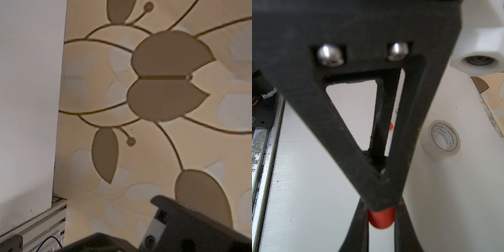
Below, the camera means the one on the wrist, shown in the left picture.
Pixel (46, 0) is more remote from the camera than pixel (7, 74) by 9.7 centimeters.
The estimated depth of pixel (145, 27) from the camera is 73.7 centimeters.
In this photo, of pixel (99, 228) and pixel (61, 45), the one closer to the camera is pixel (61, 45).
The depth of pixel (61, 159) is 78.5 centimeters.
